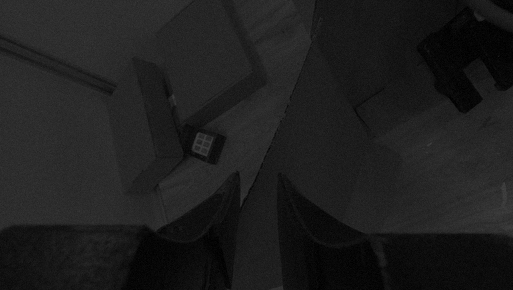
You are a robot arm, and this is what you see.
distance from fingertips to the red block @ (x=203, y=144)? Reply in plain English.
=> The straight-line distance between the gripper tips and the red block @ (x=203, y=144) is 41.9cm.
